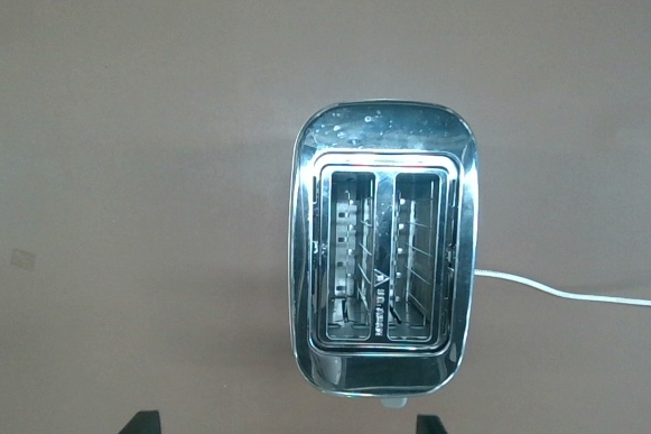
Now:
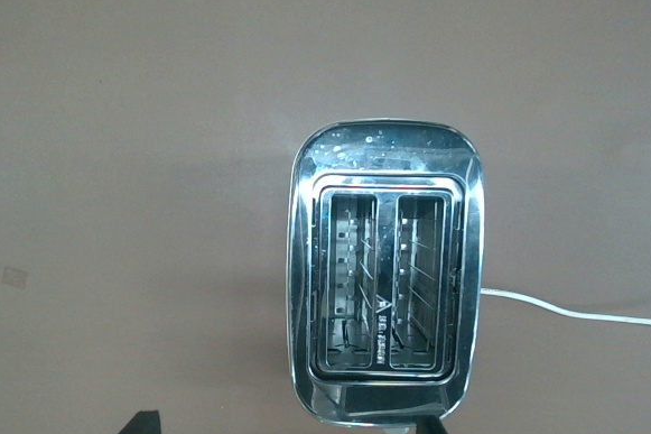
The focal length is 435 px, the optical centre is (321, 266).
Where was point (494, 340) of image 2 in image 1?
[490, 320]
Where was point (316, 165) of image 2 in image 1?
[317, 144]
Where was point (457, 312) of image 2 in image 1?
[452, 286]
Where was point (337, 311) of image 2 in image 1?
[337, 289]
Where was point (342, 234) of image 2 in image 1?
[342, 215]
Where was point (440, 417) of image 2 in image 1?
[437, 393]
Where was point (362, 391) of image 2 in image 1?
[361, 363]
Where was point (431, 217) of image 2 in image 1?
[428, 195]
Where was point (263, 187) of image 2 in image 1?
[265, 171]
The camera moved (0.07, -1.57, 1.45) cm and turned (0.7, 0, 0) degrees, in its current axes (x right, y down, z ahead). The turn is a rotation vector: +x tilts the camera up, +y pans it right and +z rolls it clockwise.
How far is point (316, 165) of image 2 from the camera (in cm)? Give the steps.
Match in image 1: (317, 144)
Lens distortion: small
Corrected for the turn = (317, 144) rotated by (-0.7, 0, 0) degrees = (317, 150)
Disparity in y = 150 − 165 = -15 px
Pixels from centre = 150 − 266 = -116 px
Depth = (focal length × move down − pixels from centre × move ahead) ÷ disparity = (435 × (-1.57) − (-116) × 1.45) ÷ (-15) = (-682.95 − (-168.2)) ÷ (-15) = -514.75 ÷ (-15) = 34.3 cm
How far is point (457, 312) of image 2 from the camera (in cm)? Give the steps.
Match in image 1: (452, 286)
Lens distortion: small
Corrected for the turn = (452, 286) rotated by (-0.7, 0, 0) degrees = (452, 291)
Disparity in y = 291 − 312 = -21 px
Pixels from centre = 291 − 266 = 25 px
Depth = (focal length × move down − pixels from centre × move ahead) ÷ disparity = (435 × (-1.57) − 25 × 1.45) ÷ (-21) = (-682.95 − 36.25) ÷ (-21) = -719.2 ÷ (-21) = 34.2 cm
